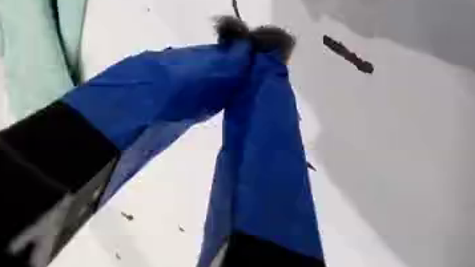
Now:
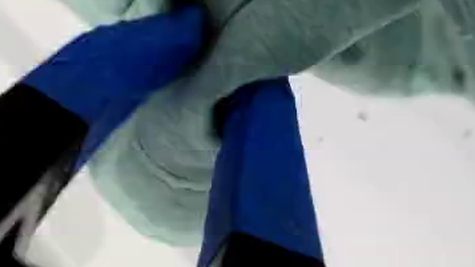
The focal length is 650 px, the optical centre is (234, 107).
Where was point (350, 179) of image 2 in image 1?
[80, 10]
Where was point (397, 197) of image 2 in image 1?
[105, 16]
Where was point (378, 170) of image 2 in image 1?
out of view
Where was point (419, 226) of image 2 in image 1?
[122, 43]
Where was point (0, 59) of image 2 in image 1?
out of view
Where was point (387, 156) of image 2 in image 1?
out of view
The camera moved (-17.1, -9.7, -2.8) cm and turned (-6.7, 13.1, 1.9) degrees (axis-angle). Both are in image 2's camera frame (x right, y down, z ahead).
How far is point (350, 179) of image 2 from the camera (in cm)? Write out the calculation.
Same point in image 1: (80, 10)
Lens distortion: small
Without the rotation = (80, 10) rotated by (6.7, -13.1, -1.9) degrees = (-101, -74)
Shift in x = -101 - 350 = -451 px
Pixels from centre = -101 - 234 = -335 px
Depth = (focal length * move right - pixels from centre * move ahead) / shift = (650 * (-17.1) - (-335) * (-2.8)) / (-451) = (-11115 - 938) / (-451) = -12053 / (-451) = 26.7 cm
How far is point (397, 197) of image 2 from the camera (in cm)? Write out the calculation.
Same point in image 1: (105, 16)
Lens distortion: small
Without the rotation = (105, 16) rotated by (6.7, -13.1, -1.9) degrees = (-70, -66)
Shift in x = -70 - 397 = -467 px
Pixels from centre = -70 - 234 = -304 px
Depth = (focal length * move right - pixels from centre * move ahead) / shift = (650 * (-17.1) - (-304) * (-2.8)) / (-467) = (-11115 - 851.2) / (-467) = -11966.2 / (-467) = 25.6 cm
